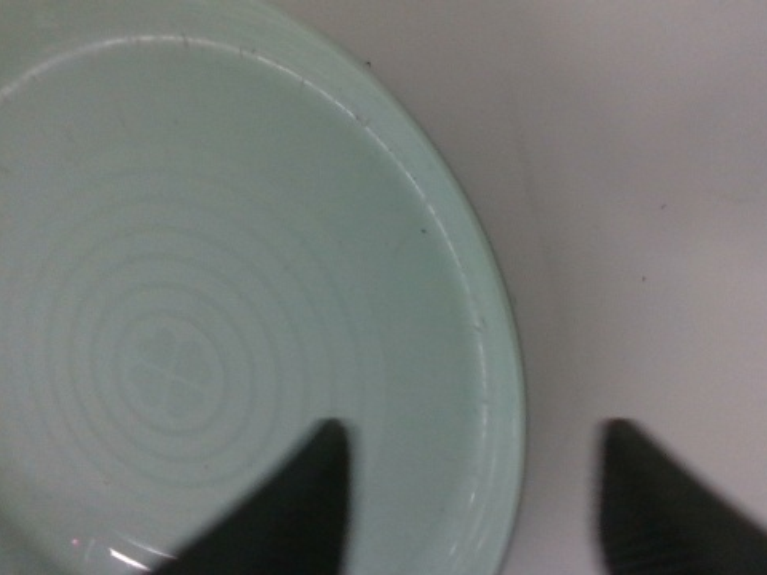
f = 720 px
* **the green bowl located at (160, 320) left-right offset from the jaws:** left 3 inches
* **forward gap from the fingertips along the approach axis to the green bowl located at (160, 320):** 3 inches
